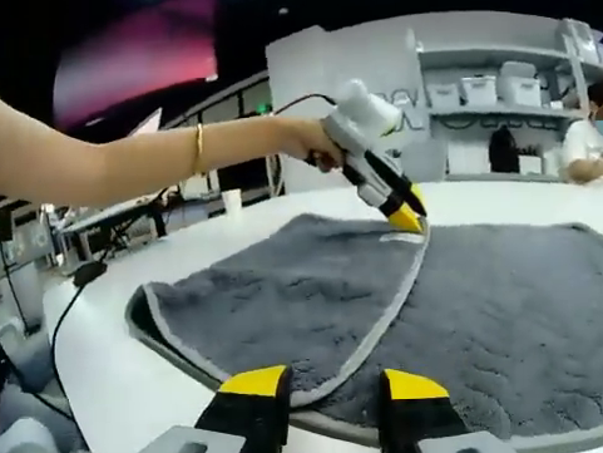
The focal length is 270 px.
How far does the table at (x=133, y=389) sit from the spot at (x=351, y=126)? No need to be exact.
13 inches
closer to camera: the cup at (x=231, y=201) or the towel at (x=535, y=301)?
the towel
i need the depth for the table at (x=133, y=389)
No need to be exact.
5 inches
